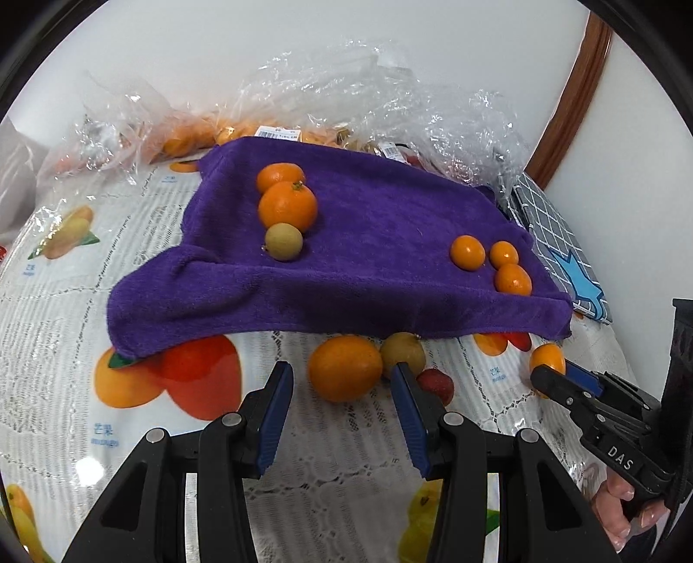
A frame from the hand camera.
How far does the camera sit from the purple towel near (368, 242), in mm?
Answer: 214
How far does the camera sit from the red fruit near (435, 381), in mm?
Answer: 128
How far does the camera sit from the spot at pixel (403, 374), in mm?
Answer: 103
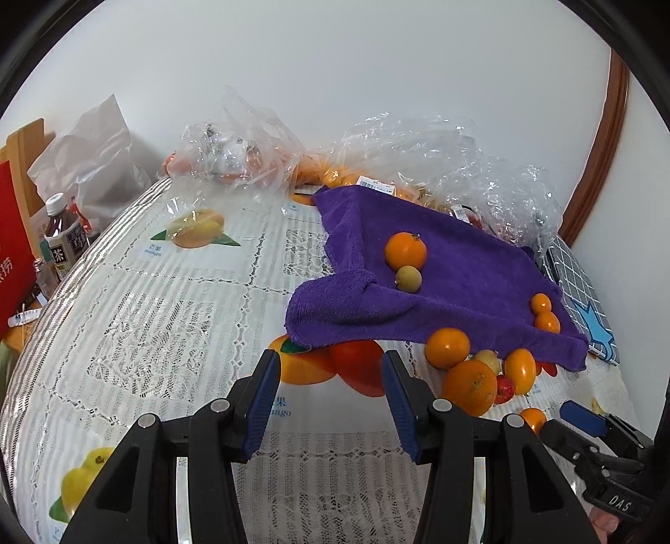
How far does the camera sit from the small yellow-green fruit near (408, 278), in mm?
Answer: 215
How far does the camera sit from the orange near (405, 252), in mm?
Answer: 230
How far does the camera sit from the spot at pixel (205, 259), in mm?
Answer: 198
